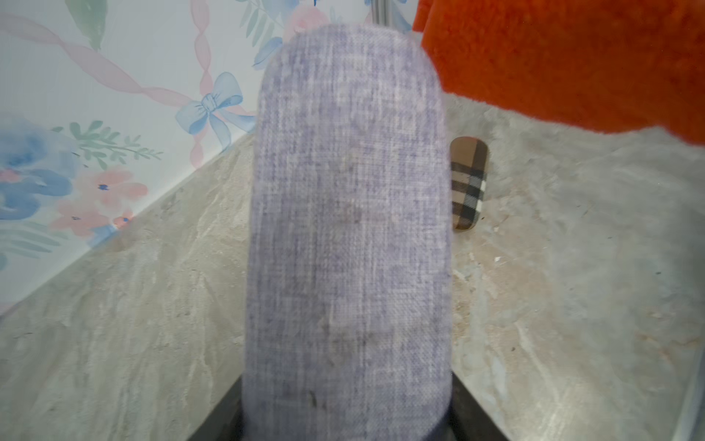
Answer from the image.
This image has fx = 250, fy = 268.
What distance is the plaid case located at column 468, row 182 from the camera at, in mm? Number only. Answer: 340
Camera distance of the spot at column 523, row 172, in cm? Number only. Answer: 38
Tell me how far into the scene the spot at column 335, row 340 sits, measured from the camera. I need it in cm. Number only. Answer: 6
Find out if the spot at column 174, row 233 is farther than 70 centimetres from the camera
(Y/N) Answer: N
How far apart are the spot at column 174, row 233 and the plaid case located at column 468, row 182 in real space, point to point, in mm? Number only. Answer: 488
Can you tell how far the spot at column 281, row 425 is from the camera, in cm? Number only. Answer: 6
